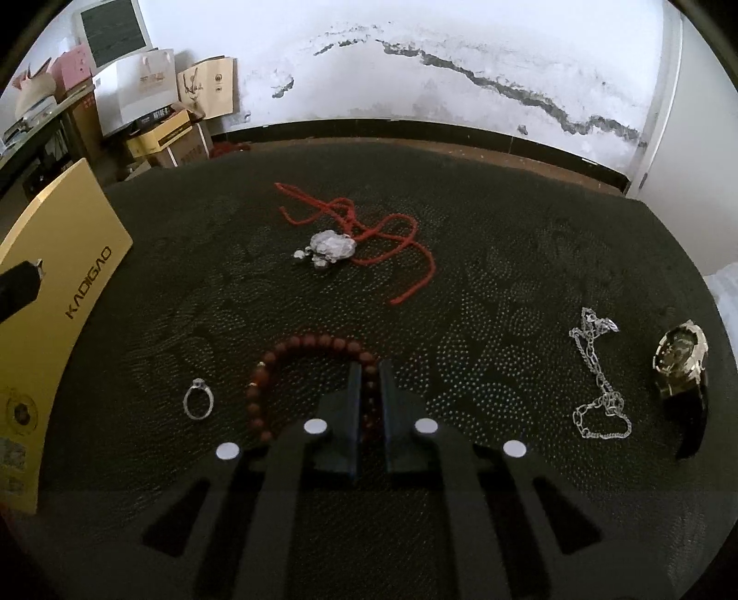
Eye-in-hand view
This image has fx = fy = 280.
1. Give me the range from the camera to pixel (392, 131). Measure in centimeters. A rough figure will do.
Approximately 124cm
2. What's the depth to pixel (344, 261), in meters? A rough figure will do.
Approximately 0.18m
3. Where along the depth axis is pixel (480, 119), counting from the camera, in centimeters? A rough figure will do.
Approximately 110cm
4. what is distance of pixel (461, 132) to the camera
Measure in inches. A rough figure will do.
Approximately 46in
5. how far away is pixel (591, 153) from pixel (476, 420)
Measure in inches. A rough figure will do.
Approximately 67in
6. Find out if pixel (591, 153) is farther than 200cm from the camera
No
